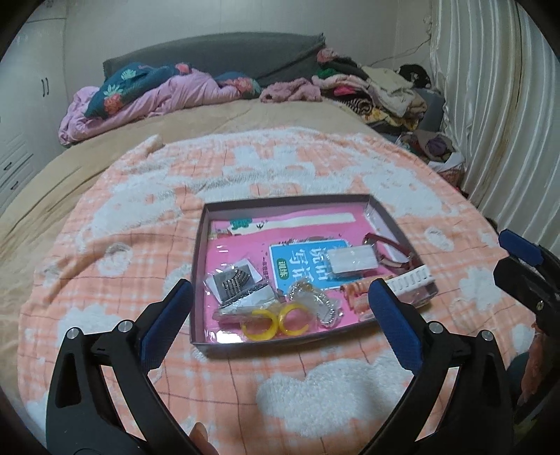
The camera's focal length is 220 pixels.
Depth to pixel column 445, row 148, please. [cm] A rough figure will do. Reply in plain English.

Maybe 114cm.

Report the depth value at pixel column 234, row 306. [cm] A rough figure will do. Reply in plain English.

About 21cm from the camera.

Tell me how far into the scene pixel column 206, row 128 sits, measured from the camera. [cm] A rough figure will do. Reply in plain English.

About 78cm.

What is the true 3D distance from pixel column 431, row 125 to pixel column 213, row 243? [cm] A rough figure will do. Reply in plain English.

I get 194cm.

